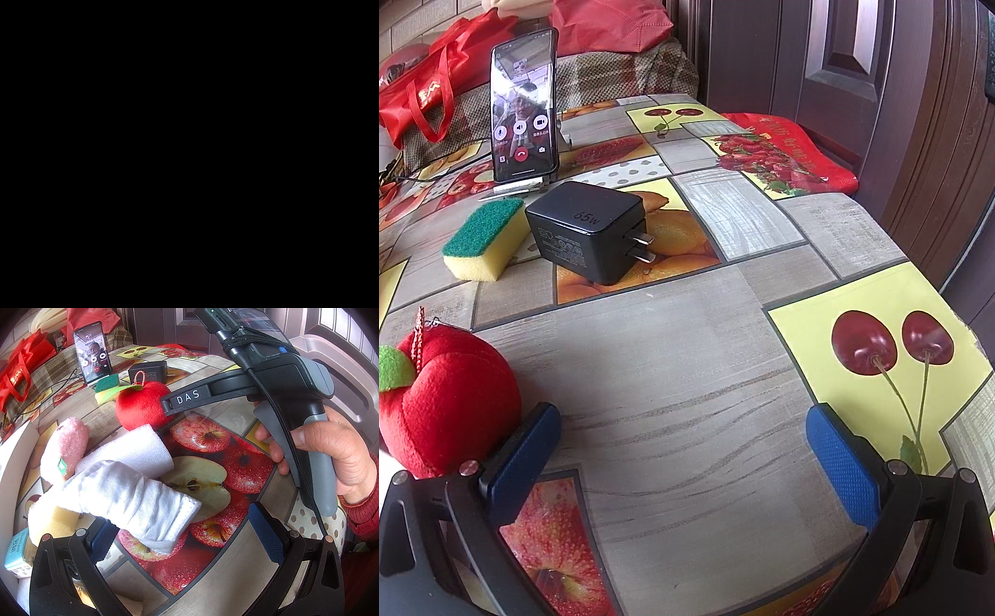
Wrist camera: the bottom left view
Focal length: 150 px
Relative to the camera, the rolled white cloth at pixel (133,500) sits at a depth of 2.8 in.
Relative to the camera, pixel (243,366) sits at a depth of 2.9 in.
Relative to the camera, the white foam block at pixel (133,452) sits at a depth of 4.5 in.
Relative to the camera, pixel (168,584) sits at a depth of 3.0 in.
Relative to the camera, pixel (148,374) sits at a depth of 8.2 in.
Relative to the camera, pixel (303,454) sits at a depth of 3.6 in.
